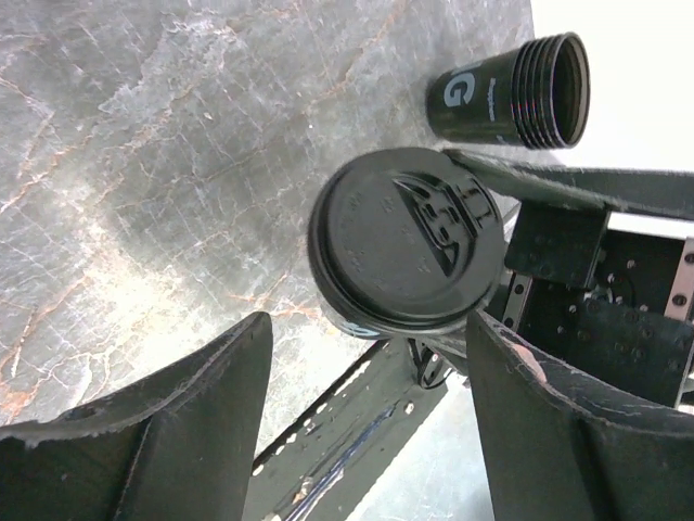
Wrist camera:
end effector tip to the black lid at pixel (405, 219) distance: 6 cm
